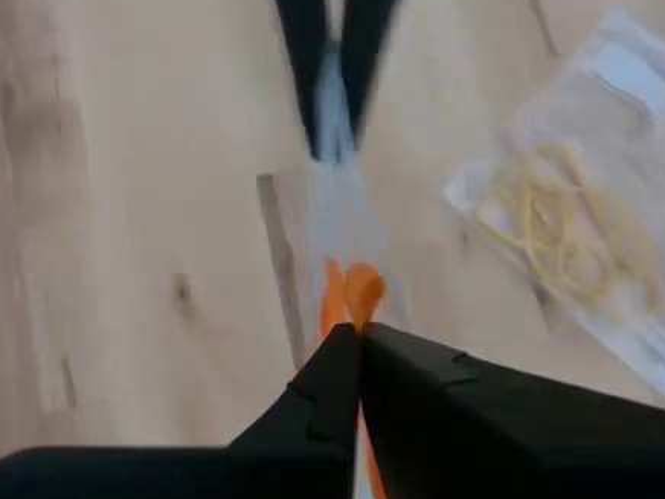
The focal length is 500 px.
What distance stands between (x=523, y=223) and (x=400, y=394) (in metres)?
0.22

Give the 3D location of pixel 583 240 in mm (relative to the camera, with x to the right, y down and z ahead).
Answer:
(131, -5, 266)

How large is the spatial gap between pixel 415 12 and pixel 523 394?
270 mm

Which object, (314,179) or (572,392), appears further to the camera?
(314,179)

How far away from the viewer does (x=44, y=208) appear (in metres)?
0.26

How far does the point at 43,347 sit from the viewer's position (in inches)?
9.97

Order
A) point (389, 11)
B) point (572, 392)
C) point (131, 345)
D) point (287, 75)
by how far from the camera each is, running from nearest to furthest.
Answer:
point (572, 392) < point (389, 11) < point (131, 345) < point (287, 75)

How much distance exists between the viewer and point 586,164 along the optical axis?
27.2cm

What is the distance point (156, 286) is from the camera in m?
0.26

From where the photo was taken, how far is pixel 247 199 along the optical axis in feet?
0.88

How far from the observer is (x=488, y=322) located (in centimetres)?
25.9

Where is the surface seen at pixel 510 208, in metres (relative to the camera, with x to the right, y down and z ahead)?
(0.094, -0.022, 0.268)

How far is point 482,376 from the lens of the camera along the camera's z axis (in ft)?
0.23

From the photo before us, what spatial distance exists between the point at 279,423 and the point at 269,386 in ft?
0.65

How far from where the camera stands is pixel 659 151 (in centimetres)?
27.3

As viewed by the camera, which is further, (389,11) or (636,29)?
(636,29)

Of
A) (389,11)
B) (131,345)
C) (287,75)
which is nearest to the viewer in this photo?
(389,11)

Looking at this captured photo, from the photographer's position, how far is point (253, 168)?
10.60 inches

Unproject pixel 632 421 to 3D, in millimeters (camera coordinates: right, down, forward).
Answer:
(31, 18, 52)

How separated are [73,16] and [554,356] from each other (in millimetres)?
327

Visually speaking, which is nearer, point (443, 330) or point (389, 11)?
point (389, 11)

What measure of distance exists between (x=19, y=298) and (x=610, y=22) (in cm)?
36.0
